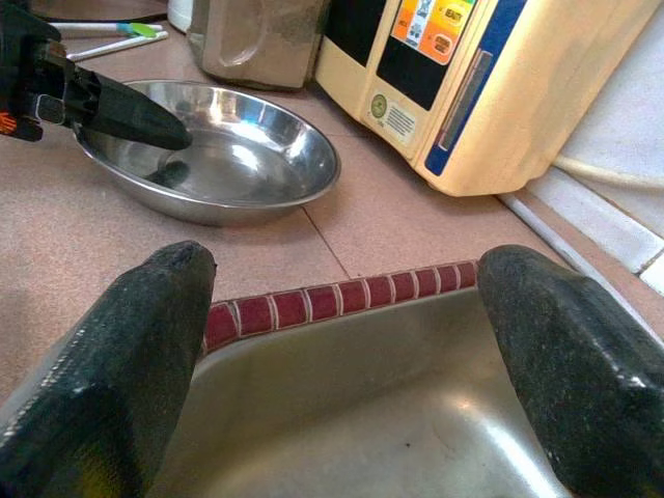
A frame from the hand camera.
line length the surface at [126, 134] to the surface at [309, 140] ... 0.125 m
the surface at [309, 140] depth ... 0.305 m
the surface at [351, 376] → the surface at [224, 225] length ... 0.129 m
